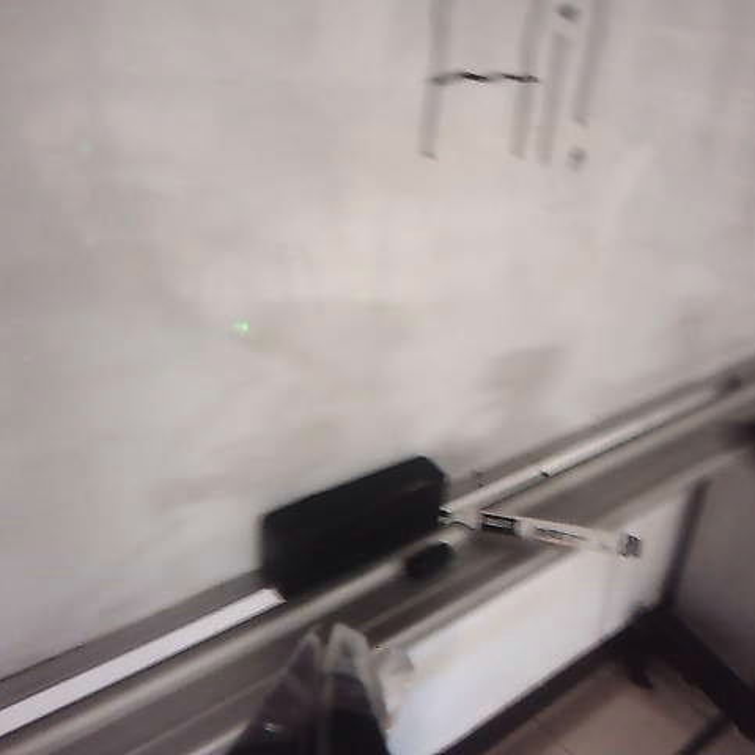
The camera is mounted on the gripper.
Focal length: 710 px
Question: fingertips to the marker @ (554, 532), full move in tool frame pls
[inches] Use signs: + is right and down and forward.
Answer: 4.8, 10.2, 12.8

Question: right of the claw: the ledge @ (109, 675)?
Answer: No

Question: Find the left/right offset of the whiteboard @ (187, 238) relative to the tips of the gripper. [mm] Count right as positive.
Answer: -84

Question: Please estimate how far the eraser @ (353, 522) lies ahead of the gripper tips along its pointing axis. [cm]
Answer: 28.1

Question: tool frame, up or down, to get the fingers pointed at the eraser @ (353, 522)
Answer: down

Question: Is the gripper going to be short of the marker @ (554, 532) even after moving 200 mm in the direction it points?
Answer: Yes

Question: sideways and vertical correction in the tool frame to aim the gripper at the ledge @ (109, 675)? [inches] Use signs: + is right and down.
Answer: -5.7, 9.9

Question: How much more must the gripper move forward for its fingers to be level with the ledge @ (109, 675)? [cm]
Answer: 19.8

